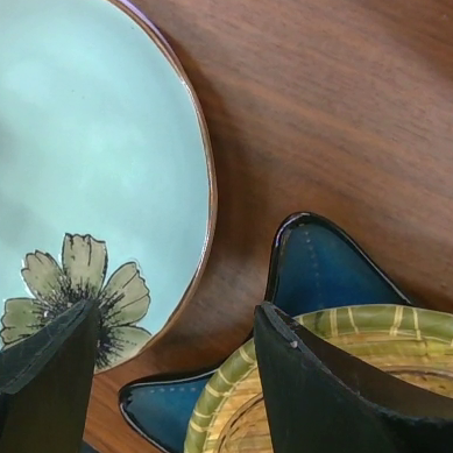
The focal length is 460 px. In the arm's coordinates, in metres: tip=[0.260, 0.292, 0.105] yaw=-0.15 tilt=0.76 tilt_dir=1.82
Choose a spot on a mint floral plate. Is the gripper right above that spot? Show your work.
Mint floral plate: pixel (48, 132)
Where the gripper would land: (238, 258)
Error right in the image ≈ -0.099 m
Error up in the image ≈ 0.064 m
Image right, in the arm's axes = (cos(yaw), sin(yaw)) = (cos(-0.15), sin(-0.15)) = (0.989, -0.149)
Image up, in the arm's axes = (-sin(yaw), cos(yaw)) = (0.149, 0.989)
Move = error right × image right + error up × image up = -0.099 × (0.989, -0.149) + 0.064 × (0.149, 0.989) = (-0.088, 0.078) m
Goal = tip + move = (0.260, 0.292) + (-0.088, 0.078) = (0.172, 0.370) m
Distance to move = √((-0.088)² + 0.078²) = 0.118 m
Lined up (within 0.02 m)? 0.118 ≥ 0.02, so no
